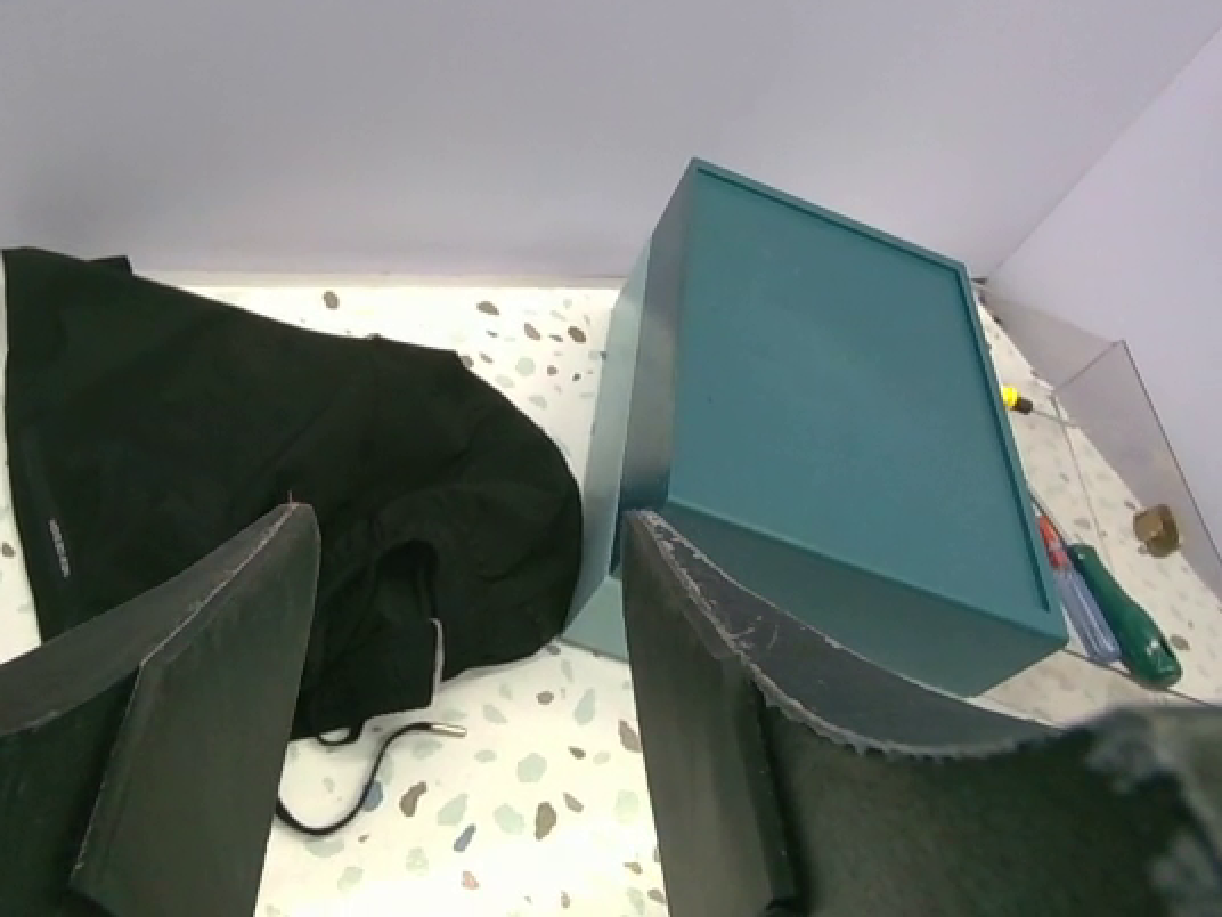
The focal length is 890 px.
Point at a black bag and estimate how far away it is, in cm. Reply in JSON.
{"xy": [169, 414], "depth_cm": 54.5}
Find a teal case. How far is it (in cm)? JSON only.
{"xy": [803, 409], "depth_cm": 52.1}
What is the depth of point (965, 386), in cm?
58.7
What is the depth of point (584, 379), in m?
0.714
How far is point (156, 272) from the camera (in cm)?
66.5
